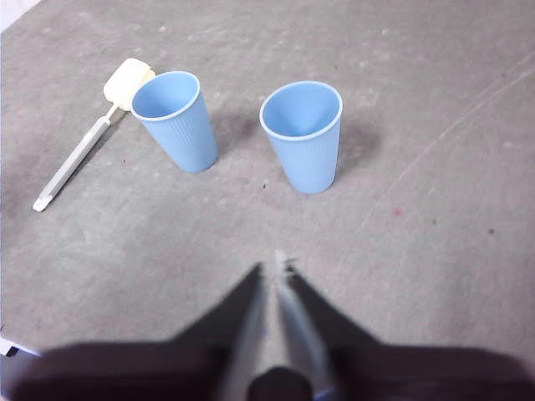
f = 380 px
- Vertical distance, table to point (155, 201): 0.0 cm.
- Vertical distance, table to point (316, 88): 10.0 cm.
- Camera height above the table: 35.7 cm.
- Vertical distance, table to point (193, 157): 3.0 cm.
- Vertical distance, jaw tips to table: 23.5 cm.
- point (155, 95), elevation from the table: 9.0 cm.
